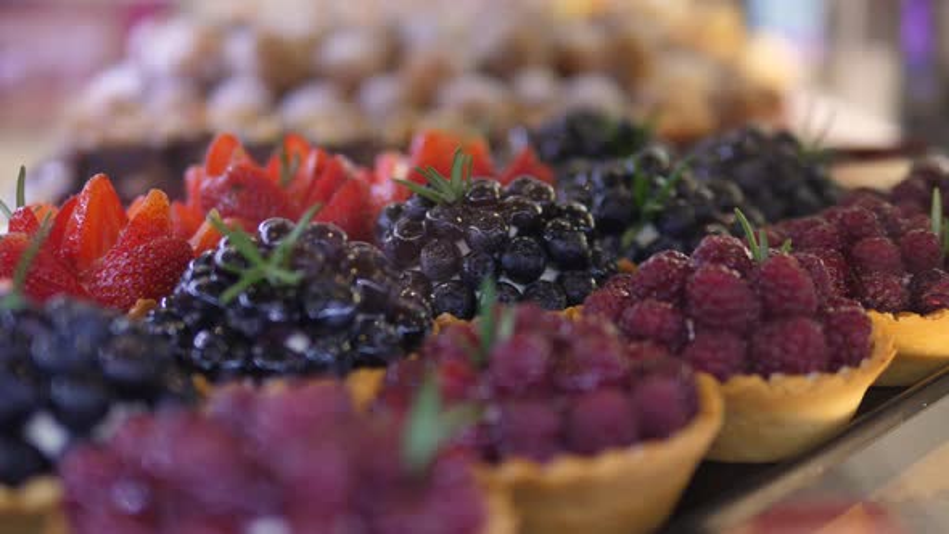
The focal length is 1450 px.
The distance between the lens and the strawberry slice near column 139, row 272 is 46.3 cm.
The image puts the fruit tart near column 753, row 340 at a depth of 43.1 cm.
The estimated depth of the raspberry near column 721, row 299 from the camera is 42.2 cm.
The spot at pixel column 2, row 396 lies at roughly 36.3 cm from the camera.
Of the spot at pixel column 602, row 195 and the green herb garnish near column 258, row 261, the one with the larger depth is the spot at pixel column 602, row 195.
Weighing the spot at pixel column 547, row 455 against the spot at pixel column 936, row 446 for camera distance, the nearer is the spot at pixel column 547, row 455.
